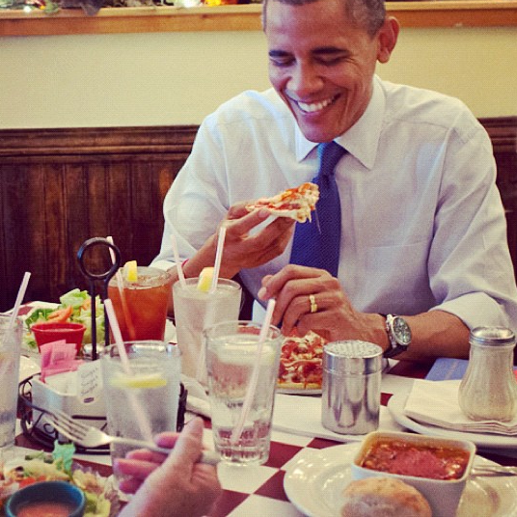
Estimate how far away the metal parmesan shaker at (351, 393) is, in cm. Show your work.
Opposite edges: (353, 340), (348, 435)
Actual size ≈ 14.4 cm
Size in the image = sqrt((353 - 348)^2 + (435 - 340)^2) = 95 px
Focal length ≈ 870 px
Depth = focal length * actual size / size in the image = 870 * 14.4 / 95 = 131.9 cm
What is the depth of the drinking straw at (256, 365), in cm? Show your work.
Opposite edges: (275, 299), (235, 444)
Actual size ≈ 20.9 cm
Size in the image = sqrt((275 - 235)^2 + (444 - 299)^2) = 150 px
Depth = focal length * actual size / size in the image = 870 * 20.9 / 150 = 121.2 cm
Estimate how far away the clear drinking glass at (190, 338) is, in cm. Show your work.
Opposite edges: (198, 278), (193, 379)
Actual size ≈ 17.6 cm
Size in the image = sqrt((198 - 193)^2 + (379 - 278)^2) = 101 px
Depth = focal length * actual size / size in the image = 870 * 17.6 / 101 = 151.6 cm
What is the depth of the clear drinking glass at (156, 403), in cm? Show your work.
Opposite edges: (112, 345), (124, 457)
Actual size ≈ 15.2 cm
Size in the image = sqrt((124 - 112)^2 + (457 - 345)^2) = 113 px
Depth = focal length * actual size / size in the image = 870 * 15.2 / 113 = 117.0 cm
